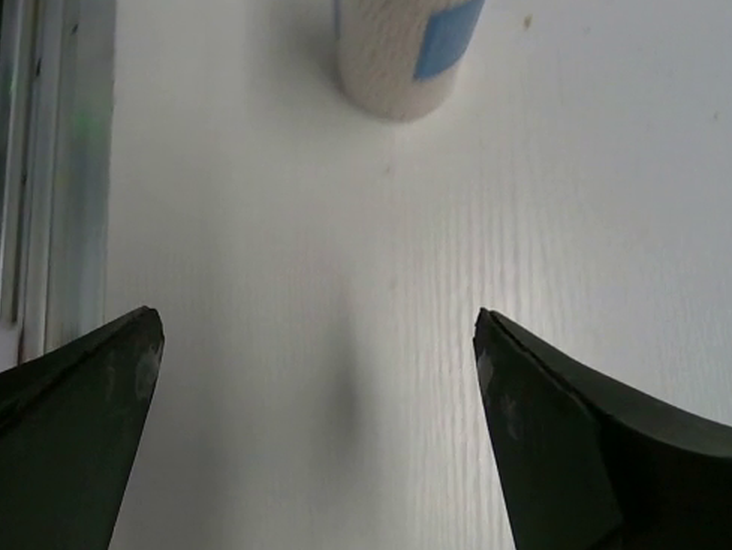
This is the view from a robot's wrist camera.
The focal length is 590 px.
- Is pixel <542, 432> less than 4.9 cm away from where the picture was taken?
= No
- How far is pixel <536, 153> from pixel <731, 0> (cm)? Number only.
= 13.1
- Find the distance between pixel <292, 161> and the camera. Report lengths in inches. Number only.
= 11.0
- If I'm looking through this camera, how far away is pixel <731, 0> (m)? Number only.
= 0.296
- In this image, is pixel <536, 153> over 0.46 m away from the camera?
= No
